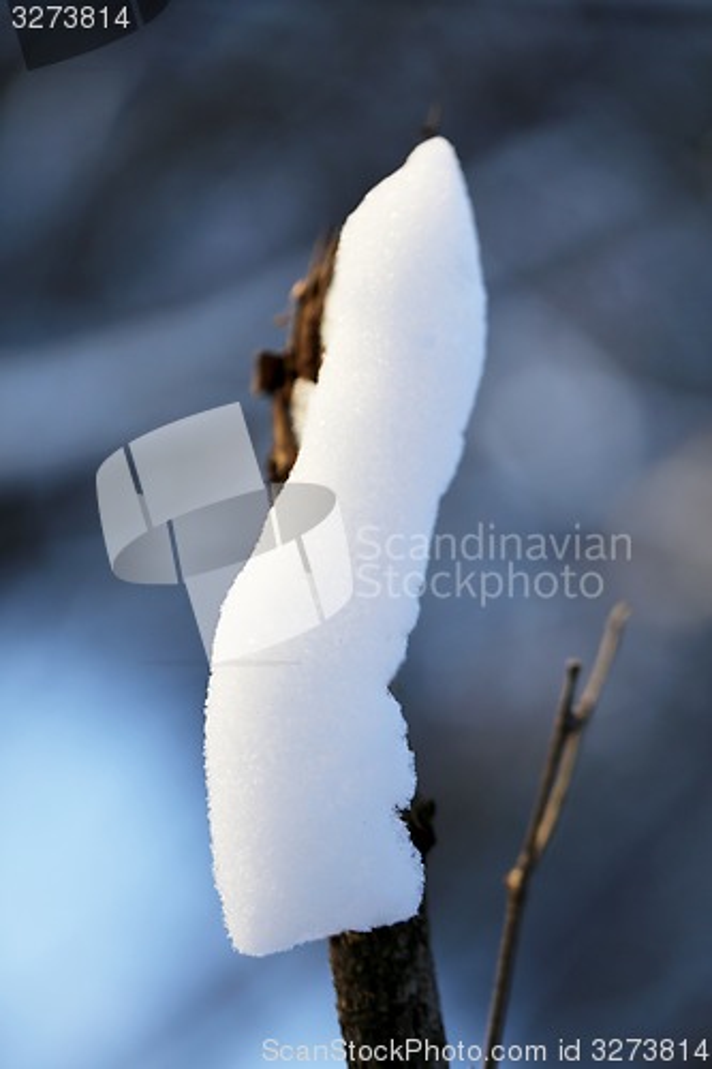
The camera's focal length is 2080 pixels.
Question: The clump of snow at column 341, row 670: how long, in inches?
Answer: It's 5.7 inches long.

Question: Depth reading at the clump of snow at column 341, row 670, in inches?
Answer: Close to 14.4 inches.

